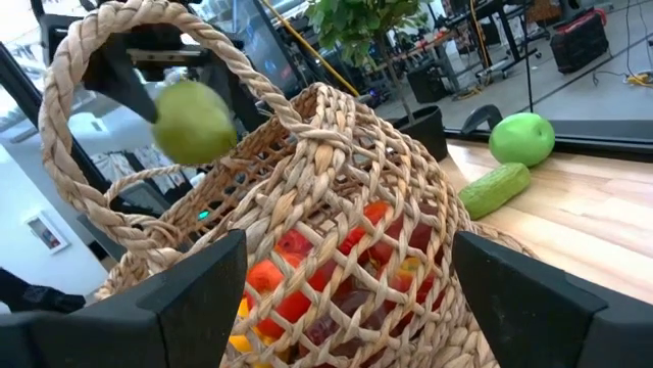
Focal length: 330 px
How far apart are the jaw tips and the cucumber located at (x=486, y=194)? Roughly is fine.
386 mm
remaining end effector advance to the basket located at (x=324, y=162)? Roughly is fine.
88 mm
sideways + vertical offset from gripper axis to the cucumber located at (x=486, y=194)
205 mm to the right, 109 mm down
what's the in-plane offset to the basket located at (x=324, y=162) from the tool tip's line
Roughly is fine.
10 mm to the left, 1 mm up
